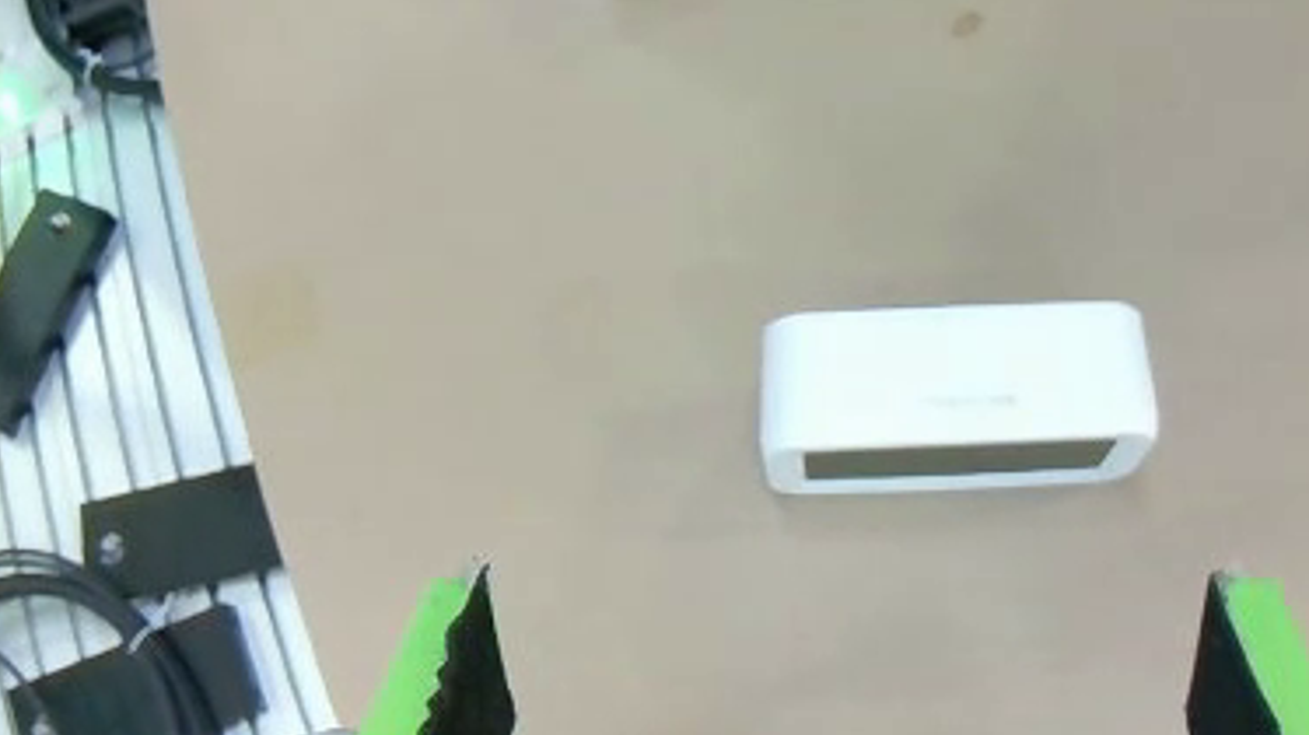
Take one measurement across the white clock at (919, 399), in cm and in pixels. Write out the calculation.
Real span ≈ 13.2 cm
Opposite edges: (760, 405), (1151, 391)
Span in pixels = √((1151 - 760)² + (405 - 391)²) = 391 px
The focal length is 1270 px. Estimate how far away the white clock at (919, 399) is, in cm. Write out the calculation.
Depth = focal length · real span / span in pixels = 1270 · 13.2 / 391 = 42.9 cm
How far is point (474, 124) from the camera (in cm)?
55.3
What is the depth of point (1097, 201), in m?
0.523
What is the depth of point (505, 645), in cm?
45.4
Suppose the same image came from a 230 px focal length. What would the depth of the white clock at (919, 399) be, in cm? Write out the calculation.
Depth = focal length · real span / span in pixels = 230 · 13.2 / 391 = 7.8 cm
